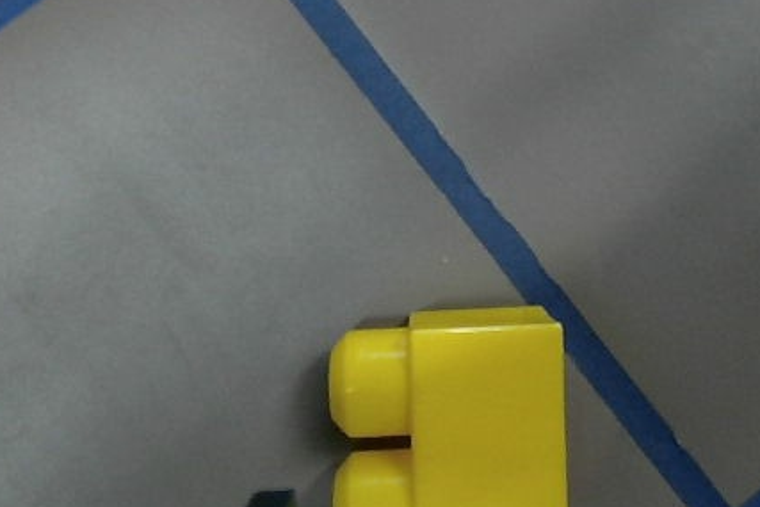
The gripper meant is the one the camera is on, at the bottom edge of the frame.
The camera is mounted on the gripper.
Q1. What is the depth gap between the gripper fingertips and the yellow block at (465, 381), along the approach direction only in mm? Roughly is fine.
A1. 40

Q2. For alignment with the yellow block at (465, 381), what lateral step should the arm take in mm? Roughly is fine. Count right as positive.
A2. -19

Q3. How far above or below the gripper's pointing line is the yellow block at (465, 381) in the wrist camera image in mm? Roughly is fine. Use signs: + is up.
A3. 11

